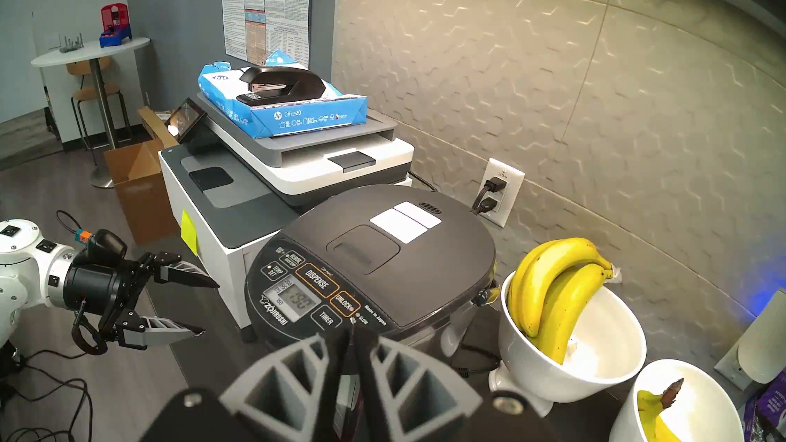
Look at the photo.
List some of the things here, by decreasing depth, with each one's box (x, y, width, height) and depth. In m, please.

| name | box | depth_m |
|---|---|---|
| round white table | [31, 37, 119, 151] | 2.747 |
| cardboard box | [105, 140, 73, 105] | 2.152 |
| red and blue toy | [99, 3, 33, 44] | 2.143 |
| cardboard box | [198, 50, 169, 89] | 0.622 |
| white printer | [160, 93, 254, 247] | 0.611 |
| white plug-in device | [481, 158, 44, 70] | 0.604 |
| black stapler | [236, 66, 89, 41] | 0.575 |
| yellow banana | [507, 240, 53, 90] | 0.498 |
| white bowl | [499, 273, 148, 130] | 0.478 |
| yellow banana | [514, 238, 98, 99] | 0.472 |
| yellow banana | [537, 264, 68, 100] | 0.439 |

